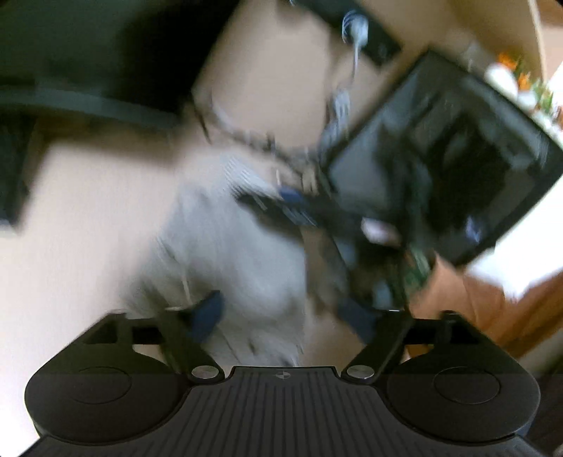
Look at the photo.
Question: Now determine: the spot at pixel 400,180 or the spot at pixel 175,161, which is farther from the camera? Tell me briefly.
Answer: The spot at pixel 400,180 is the more distant one.

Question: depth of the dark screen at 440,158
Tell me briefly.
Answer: Looks like 39.0 cm.

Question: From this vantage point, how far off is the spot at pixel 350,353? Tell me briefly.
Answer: Its depth is about 30.5 cm.

